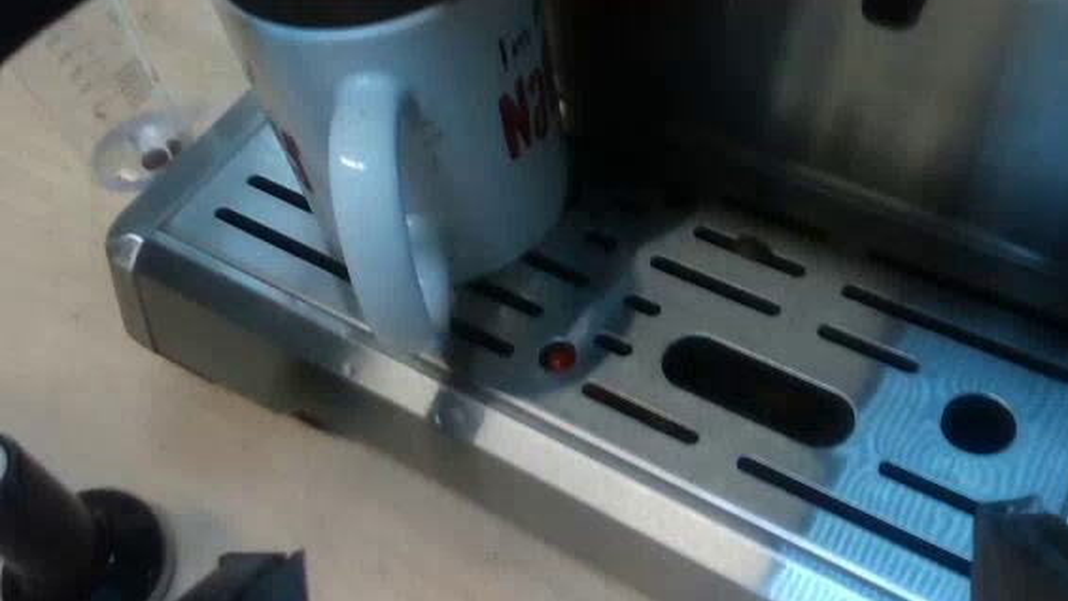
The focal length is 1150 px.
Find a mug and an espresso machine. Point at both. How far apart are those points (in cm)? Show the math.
Mug: at (350, 72), depth ≈ 27.6 cm
Espresso machine: at (866, 286), depth ≈ 33.8 cm
Gap in the image plane ≈ 14.4 cm
Depth gap = 33.8 − 27.6 = 6.2 cm
Total distance = √(gap in the image plane² + depth gap²) = √(14.4² + 6.2²) = 15.7 cm
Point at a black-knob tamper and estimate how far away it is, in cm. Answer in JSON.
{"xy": [86, 558], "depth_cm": 34.4}
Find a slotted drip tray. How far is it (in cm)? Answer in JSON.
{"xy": [845, 399], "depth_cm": 31.7}
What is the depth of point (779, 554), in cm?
29.2
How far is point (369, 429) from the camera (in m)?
0.353
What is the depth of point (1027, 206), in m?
0.322
